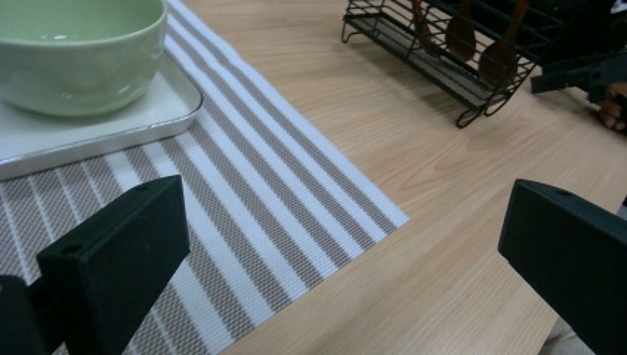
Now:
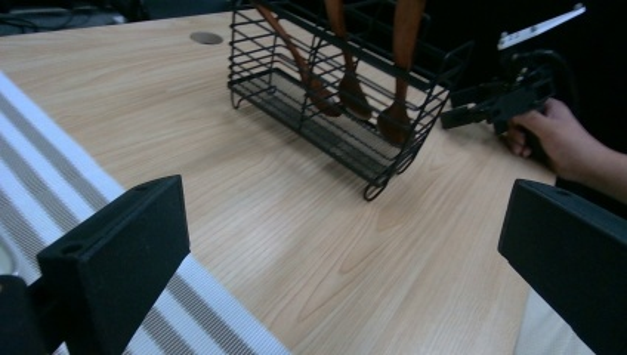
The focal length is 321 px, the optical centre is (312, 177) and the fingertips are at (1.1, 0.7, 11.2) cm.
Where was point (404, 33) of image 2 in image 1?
out of view
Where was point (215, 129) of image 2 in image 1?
[328, 53]
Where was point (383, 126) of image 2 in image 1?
[485, 63]
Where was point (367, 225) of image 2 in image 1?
[459, 144]
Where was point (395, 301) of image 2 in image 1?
[483, 198]
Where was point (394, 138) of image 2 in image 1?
[493, 74]
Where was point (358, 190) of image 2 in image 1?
[451, 119]
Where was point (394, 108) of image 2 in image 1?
[499, 46]
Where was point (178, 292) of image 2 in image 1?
[307, 147]
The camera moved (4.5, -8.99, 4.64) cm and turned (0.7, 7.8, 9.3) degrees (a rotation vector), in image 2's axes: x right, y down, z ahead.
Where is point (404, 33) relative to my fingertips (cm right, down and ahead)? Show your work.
Match in image 1: out of view, so can't triangulate
Depth by eye ≈ 19.1 cm
Right of the camera = (x - centre x) × depth / focal length = (404 - 312) × 19.1 / 321 = 5.5 cm
Down from the camera = (y - centre y) × depth / focal length = (33 - 177) × 19.1 / 321 = -8.6 cm
Offset = (right, down, depth) - fingertips = (5.5, -8.6, 19.1) - (1.1, 0.7, 11.2) = (4.4, -9.3, 7.9) cm
Between the fingers? no
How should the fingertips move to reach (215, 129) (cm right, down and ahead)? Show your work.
Match in image 1: (328, 53)
Lens distortion: small
Corrected for the turn = (328, 53) rotated by (-0.7, -7.8, -9.3) degrees = (264, 59)
Shift in y = 59 - 129 = -70 px
Pixels from centre = 59 - 177 = -118 px
Depth = (focal length × move down - pixels from centre × move ahead) / shift = (321 × (-8.99) - (-118) × 4.64) / (-70) = (-2885.79 - (-547.52)) / (-70) = -2338.27 / (-70) = 33.4 cm
Right of the camera = (x - centre x) × depth / focal length = (215 - 312) × 33.4 / 321 = -10.1 cm
Down from the camera = (y - centre y) × depth / focal length = (129 - 177) × 33.4 / 321 = -5.0 cm
Offset = (right, down, depth) - fingertips = (-10.1, -5.0, 33.4) - (1.1, 0.7, 11.2) = (-11.2, -5.7, 22.2) cm
Between the fingers? no
